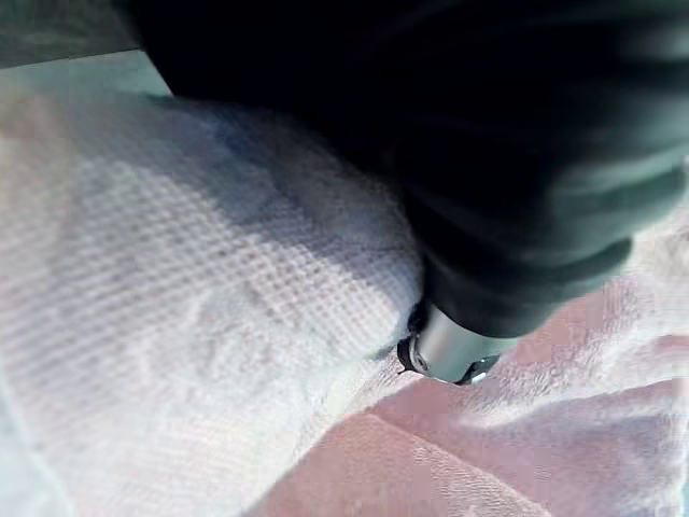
I need the actual distance from the point at (354, 299) to the point at (266, 175), not the on-screen one.
=> Around 1.3 inches.
Please tell me the depth of the point at (131, 150) as seen from the camera.
=> Around 2.3 inches.
What's the z-distance of the point at (320, 199) from the camera?
=> Around 2.7 inches.
Range to the point at (209, 423)?
=> Around 2.9 inches.
how far between the point at (209, 423) and the point at (131, 150)
=> Around 2.3 inches.
Checking: how far is the point at (238, 208) from the point at (568, 473)?
=> Around 5.7 inches.
How far does the camera sit from the point at (238, 208)?
=> Around 2.5 inches.
